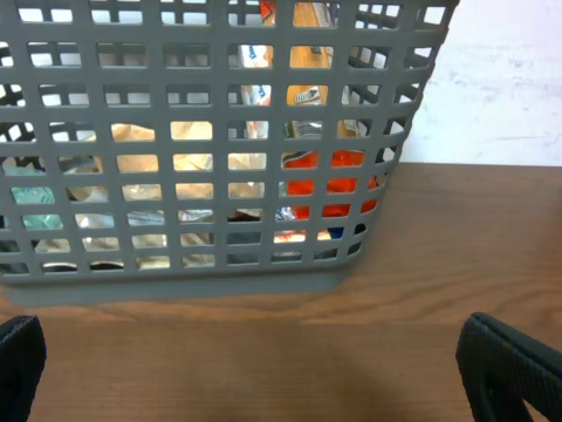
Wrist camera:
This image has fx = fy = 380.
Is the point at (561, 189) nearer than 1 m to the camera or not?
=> Yep.
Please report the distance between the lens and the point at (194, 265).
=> 0.307 m.
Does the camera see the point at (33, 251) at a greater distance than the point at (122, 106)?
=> Yep.
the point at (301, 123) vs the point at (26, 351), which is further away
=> The point at (301, 123).
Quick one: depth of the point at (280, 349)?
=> 0.298 m.
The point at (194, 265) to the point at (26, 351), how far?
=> 0.242 m.
